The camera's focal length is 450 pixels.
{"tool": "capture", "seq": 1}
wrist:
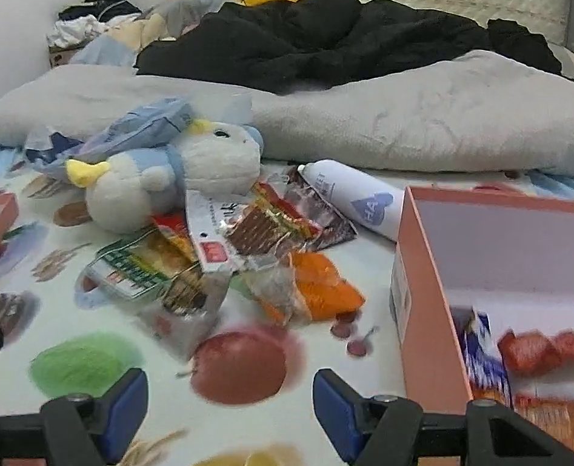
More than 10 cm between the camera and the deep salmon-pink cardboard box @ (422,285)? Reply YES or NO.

YES

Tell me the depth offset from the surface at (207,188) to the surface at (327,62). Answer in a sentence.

The distance from the camera to the surface at (327,62) minus the distance to the surface at (207,188) comes out to 24.8 cm.

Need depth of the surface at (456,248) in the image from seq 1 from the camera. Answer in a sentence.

The estimated depth of the surface at (456,248) in the image from seq 1 from the camera is 43.3 cm.

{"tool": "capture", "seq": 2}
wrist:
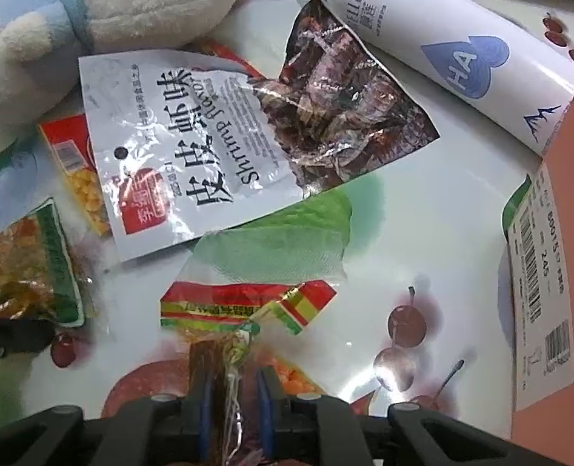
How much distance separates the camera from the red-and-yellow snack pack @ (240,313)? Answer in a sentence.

The z-distance from the camera to the red-and-yellow snack pack @ (240,313) is 14.6 cm.

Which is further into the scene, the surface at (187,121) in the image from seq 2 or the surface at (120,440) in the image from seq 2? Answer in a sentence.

Comparing the surface at (120,440) in the image from seq 2 and the surface at (187,121) in the image from seq 2, the more distant object is the surface at (187,121) in the image from seq 2.

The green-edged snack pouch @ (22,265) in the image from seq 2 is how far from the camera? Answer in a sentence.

The distance between the lens and the green-edged snack pouch @ (22,265) in the image from seq 2 is 21.0 cm.

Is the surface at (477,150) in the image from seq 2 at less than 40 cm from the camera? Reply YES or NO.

YES

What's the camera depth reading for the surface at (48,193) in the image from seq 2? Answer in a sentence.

The camera sees the surface at (48,193) in the image from seq 2 at a depth of 25.4 cm.

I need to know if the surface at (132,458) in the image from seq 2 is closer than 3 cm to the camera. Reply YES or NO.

NO

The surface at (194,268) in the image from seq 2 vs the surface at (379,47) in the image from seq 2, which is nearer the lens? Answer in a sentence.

Of the surface at (194,268) in the image from seq 2 and the surface at (379,47) in the image from seq 2, the one in front from the camera's view is the surface at (194,268) in the image from seq 2.

